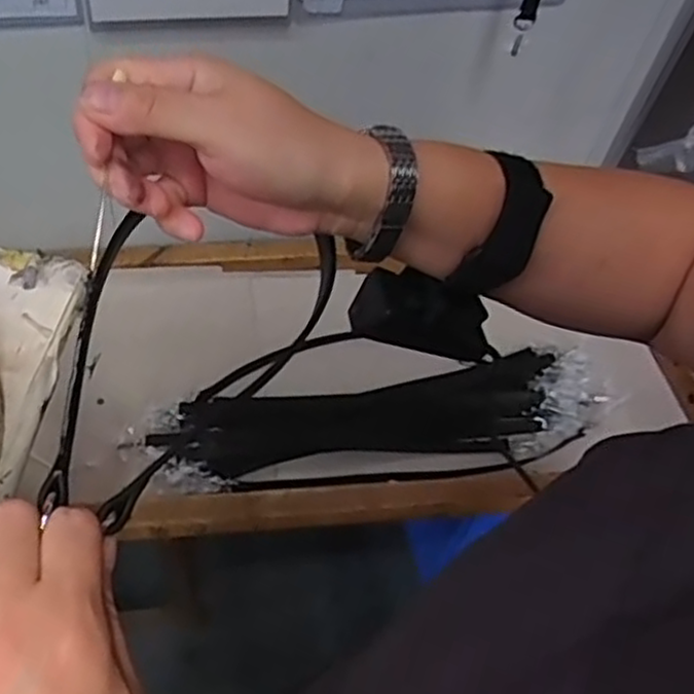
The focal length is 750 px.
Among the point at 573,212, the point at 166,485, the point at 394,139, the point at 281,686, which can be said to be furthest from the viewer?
the point at 281,686

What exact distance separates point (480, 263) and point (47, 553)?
227 millimetres

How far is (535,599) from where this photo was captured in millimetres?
225

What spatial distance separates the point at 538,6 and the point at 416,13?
139 mm

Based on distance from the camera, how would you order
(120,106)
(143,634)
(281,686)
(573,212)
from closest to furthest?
(120,106) → (573,212) → (281,686) → (143,634)

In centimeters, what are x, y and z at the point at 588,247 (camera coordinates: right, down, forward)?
(11.2, -4.8, 36.9)

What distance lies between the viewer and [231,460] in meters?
0.894

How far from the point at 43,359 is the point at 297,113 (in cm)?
22.7

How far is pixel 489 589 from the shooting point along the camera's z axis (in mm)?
237

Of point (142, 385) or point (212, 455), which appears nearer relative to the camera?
point (212, 455)

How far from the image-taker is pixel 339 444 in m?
0.933

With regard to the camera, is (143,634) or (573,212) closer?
(573,212)

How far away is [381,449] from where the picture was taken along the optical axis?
941 mm

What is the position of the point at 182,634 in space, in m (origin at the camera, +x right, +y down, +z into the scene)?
(-0.276, 0.473, 1.247)

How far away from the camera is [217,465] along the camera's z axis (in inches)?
34.80

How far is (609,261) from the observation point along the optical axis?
0.376 m

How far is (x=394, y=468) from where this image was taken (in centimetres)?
92.5

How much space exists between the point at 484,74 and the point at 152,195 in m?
0.753

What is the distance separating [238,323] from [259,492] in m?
0.245

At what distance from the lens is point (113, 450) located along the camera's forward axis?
2.899ft

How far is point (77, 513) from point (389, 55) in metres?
0.761

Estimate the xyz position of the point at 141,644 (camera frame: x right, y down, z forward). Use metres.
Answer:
(-0.336, 0.479, 1.213)

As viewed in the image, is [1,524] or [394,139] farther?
[394,139]
